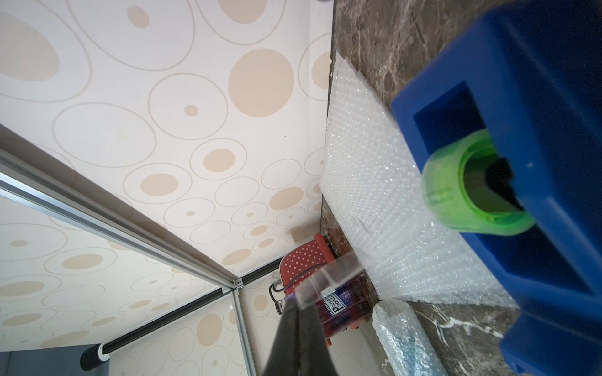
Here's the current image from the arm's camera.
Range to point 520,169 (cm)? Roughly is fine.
7 cm.
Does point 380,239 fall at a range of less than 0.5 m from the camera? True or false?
True.
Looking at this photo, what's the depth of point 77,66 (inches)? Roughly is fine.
9 in.
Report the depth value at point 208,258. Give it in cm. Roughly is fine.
68 cm.
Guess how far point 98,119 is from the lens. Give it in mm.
266 mm.
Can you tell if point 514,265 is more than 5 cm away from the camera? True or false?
True.
